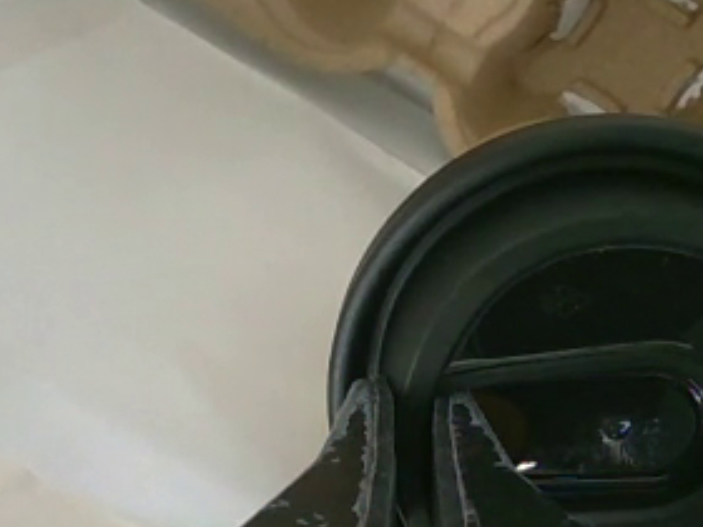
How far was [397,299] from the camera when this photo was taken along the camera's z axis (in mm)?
148

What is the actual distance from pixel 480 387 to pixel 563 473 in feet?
0.071

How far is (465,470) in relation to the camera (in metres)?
0.104

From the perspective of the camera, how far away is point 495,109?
0.322 m

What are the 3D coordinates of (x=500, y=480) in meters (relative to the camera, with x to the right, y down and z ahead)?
(0.015, 0.022, 0.100)

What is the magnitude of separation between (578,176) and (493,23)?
0.160 meters

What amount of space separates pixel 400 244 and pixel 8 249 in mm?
99

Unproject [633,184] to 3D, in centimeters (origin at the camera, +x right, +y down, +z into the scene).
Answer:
(4.1, -1.2, 14.1)

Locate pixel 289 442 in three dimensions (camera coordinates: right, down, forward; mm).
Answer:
(-12, 37, 204)

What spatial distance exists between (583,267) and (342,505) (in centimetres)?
6.2

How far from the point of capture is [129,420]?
18.9 centimetres

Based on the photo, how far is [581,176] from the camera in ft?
0.470

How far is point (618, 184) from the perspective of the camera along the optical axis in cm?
14.1

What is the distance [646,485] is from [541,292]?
3.5 cm

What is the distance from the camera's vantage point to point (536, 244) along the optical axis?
0.136 metres

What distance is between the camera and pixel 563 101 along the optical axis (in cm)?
32.8

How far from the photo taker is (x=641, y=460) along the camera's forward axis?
0.147 meters
